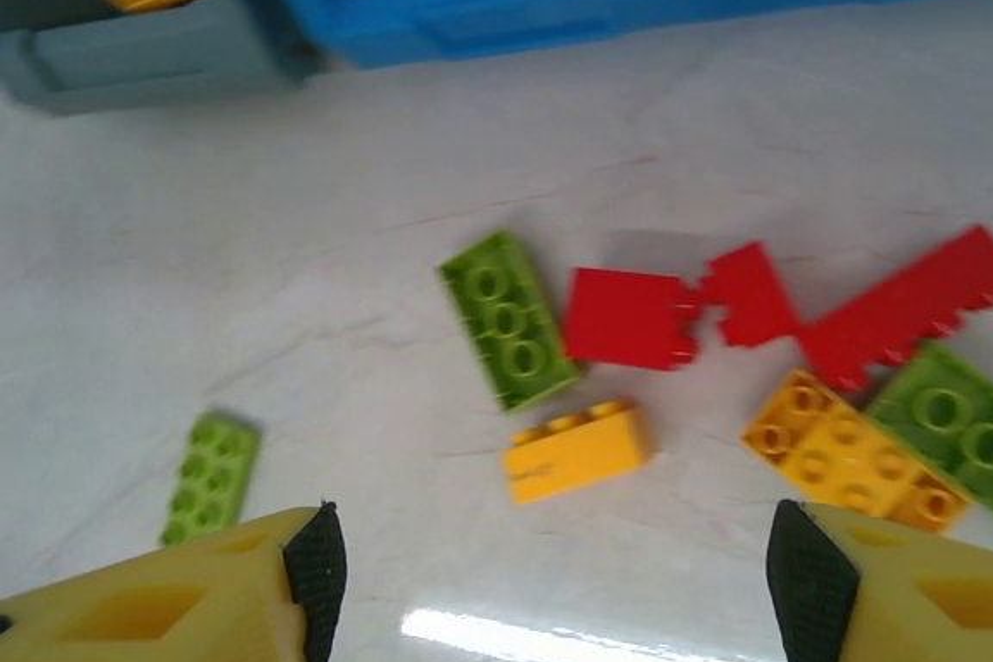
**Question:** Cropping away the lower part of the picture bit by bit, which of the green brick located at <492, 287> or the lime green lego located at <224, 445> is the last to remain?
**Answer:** the green brick

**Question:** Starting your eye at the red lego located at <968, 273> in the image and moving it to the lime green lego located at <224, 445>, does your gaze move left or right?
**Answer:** left

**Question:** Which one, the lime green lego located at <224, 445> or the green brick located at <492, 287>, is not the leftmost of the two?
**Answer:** the green brick

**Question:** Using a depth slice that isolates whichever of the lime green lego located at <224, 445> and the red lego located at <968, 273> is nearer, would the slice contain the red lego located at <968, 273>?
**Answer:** yes

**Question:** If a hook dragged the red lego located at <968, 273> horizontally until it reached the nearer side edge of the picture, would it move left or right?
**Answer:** right

